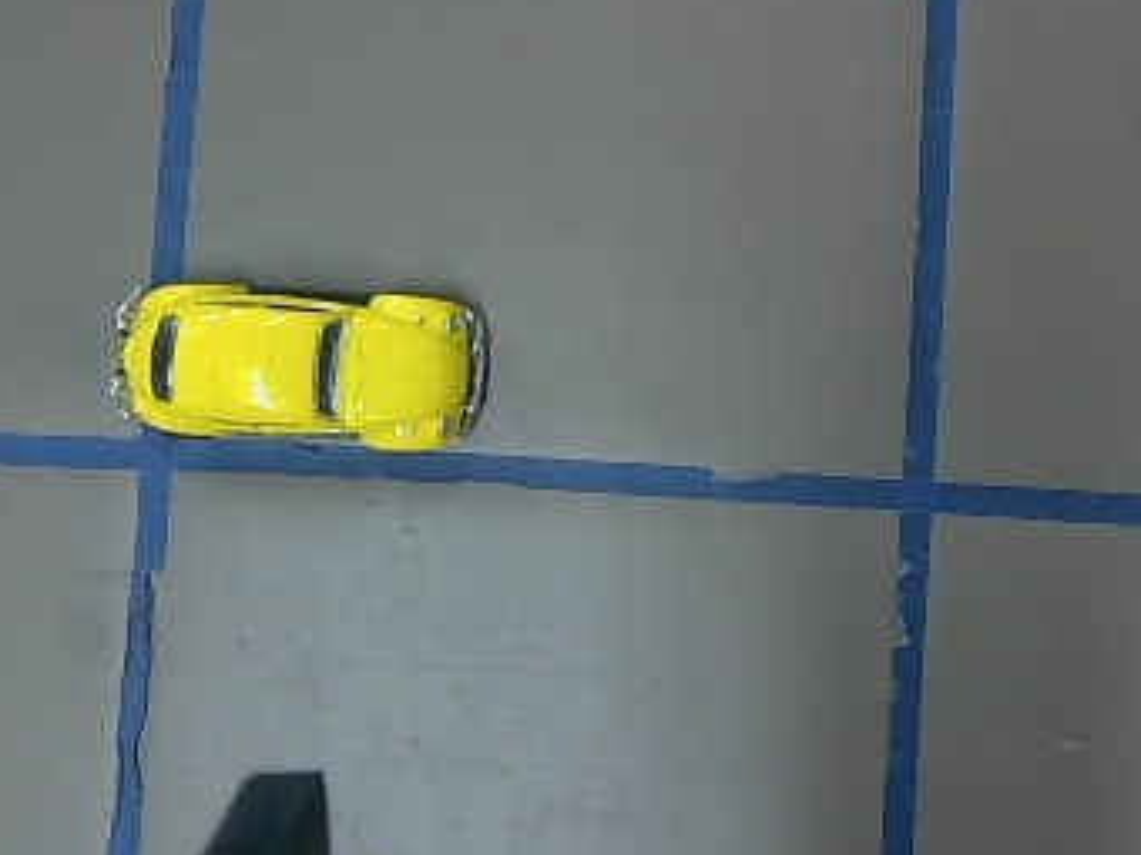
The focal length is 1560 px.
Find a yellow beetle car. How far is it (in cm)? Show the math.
Pixel: (216, 357)
Edges: (114, 351), (486, 379)
Apparent span = √((486 − 114)² + (379 − 351)²) = 373 px
Actual span ≈ 11.2 cm
Depth = focal length × actual span / apparent span = 1560 × 11.2 / 373 = 46.8 cm
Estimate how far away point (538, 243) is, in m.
0.496
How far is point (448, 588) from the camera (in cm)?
49.1
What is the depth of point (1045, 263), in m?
0.492
